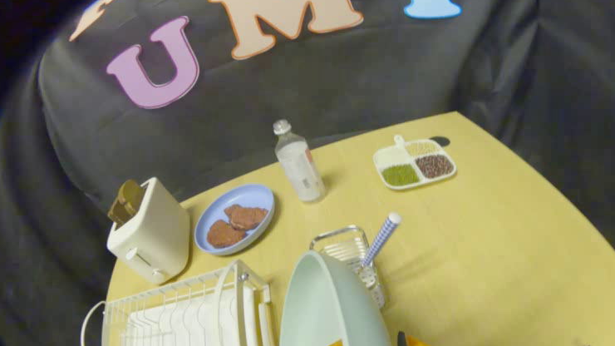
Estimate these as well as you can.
**Question:** Estimate depth: the blue checked handle at <383, 236>.
**Answer:** 0.246 metres.

**Question:** What depth would a depth sensor at the camera report for the wooden table at <511, 272>?
**Answer:** 0.271 metres.

**Question:** Which is the far one, the surface at <377, 94> or the surface at <214, 244>?
**Answer:** The surface at <377, 94>.

**Question:** What distance is the surface at <588, 247> from the camera at?
**Answer:** 0.238 metres.

**Question:** In this photo, does the surface at <456, 203> lie less than 1 metre from the point the shot was taken from? Return a boolean.
**Answer:** True

